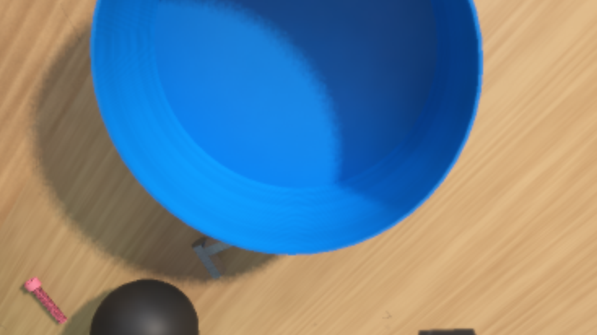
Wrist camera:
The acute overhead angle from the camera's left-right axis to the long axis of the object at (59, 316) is 65°.
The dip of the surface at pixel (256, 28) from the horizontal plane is 0°.
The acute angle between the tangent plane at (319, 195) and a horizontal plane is 79°.
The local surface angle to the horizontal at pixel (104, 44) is 87°.
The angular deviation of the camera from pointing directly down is 23°.
